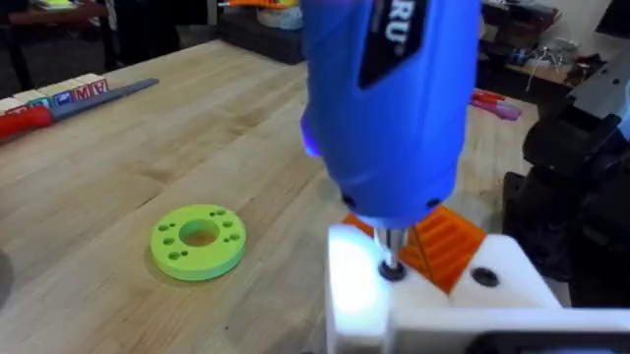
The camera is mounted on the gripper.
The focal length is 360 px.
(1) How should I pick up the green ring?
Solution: Grip it by its outer rim.
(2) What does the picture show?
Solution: A blue tool is held over a white part on a workbench, with a green ring-shaped disc with holes lying nearby and assorted items in the background.
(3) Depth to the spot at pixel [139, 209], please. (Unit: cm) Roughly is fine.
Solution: 39 centimeters.
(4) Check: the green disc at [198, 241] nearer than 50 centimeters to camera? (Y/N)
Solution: Y.
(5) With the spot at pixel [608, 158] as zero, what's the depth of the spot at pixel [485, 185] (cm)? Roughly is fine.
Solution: 18 centimeters.
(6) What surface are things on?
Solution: They are on a light wooden tabletop.
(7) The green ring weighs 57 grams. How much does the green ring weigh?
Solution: The green ring weighs 57 grams.
